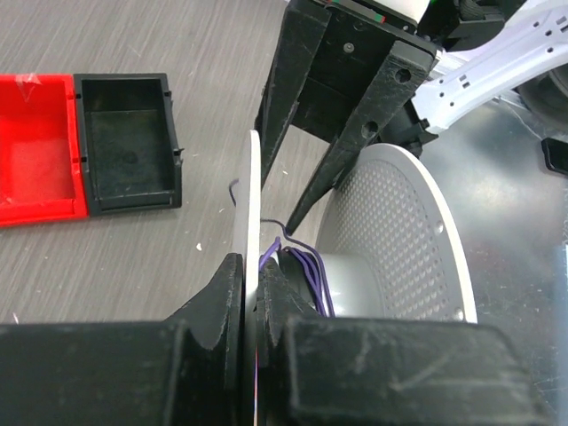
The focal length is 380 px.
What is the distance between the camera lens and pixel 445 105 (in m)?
0.514

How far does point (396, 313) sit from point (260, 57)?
61.4cm

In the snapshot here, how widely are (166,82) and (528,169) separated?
2.348 feet

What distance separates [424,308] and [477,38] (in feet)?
0.789

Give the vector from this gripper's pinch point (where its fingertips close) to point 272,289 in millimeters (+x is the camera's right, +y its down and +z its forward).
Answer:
(11, 1, -49)

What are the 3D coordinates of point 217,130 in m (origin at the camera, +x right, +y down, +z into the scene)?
(-0.106, -0.131, 0.606)

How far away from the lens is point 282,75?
0.205 meters

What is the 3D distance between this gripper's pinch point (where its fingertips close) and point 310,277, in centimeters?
3.9

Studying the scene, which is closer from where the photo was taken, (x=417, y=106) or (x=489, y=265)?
(x=417, y=106)

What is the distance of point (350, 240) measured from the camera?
8.61 inches

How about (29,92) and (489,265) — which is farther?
(489,265)

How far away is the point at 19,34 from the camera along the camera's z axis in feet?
1.795

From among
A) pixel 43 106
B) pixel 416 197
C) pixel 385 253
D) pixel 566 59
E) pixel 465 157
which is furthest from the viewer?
pixel 465 157

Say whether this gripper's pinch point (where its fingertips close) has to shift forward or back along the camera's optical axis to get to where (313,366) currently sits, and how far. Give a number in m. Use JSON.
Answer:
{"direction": "back", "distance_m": 0.117}

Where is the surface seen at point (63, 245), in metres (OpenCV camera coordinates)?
(-0.289, 0.042, 0.479)

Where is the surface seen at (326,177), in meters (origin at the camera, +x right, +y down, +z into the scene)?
(0.024, -0.021, 0.229)

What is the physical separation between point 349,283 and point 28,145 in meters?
0.515

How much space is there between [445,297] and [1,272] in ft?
1.691

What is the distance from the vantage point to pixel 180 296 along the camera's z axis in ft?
1.673

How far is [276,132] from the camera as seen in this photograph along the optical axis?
21.8cm

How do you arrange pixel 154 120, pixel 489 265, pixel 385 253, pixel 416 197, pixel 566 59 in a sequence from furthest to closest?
pixel 489 265 > pixel 154 120 > pixel 566 59 > pixel 385 253 > pixel 416 197

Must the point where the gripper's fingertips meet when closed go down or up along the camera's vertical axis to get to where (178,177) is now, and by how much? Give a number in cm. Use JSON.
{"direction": "up", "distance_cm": 6.6}

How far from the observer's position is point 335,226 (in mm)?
243

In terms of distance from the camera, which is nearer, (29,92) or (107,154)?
(29,92)

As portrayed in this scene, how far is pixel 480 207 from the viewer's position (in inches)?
28.74

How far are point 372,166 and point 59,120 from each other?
1.646ft

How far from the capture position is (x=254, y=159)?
0.479ft
